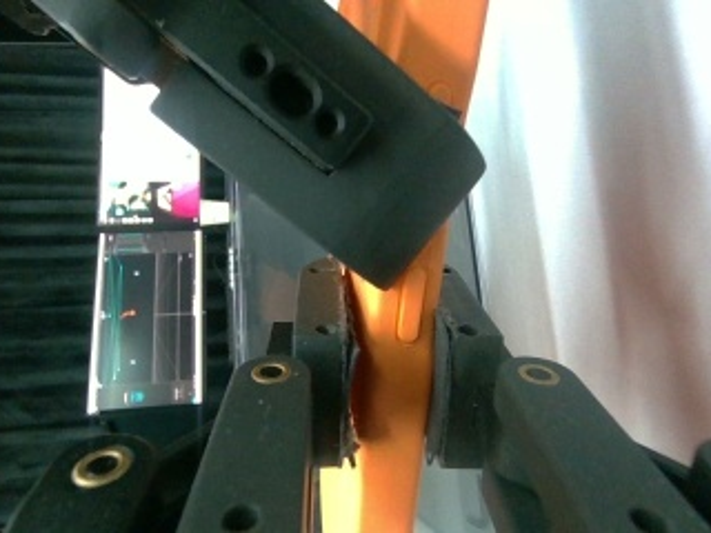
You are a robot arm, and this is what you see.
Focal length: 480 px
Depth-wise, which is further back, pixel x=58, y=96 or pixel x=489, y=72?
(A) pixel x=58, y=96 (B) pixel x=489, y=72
A

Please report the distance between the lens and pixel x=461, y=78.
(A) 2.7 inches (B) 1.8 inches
A

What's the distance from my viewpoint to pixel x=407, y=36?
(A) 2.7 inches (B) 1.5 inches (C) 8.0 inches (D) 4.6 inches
A

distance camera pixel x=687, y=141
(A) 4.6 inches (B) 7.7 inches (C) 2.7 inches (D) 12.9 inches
A

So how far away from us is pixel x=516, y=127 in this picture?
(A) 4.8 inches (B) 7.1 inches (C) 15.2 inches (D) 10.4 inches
B

